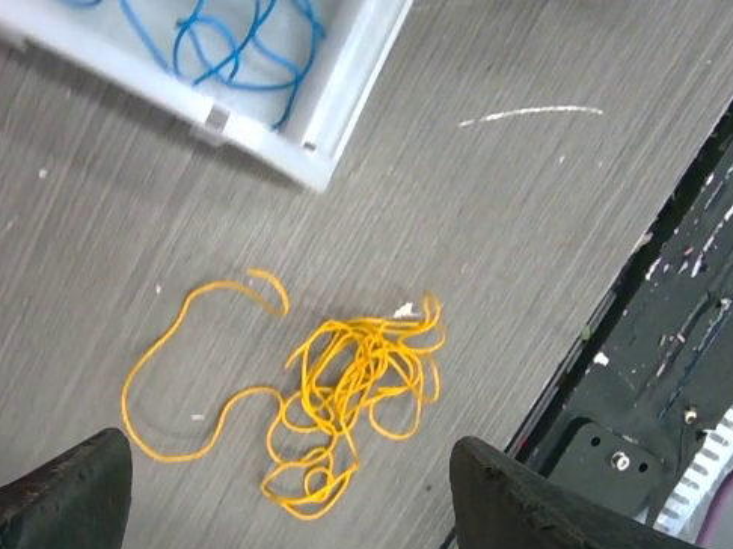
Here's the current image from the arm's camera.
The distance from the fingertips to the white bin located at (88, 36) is 15.8 centimeters.
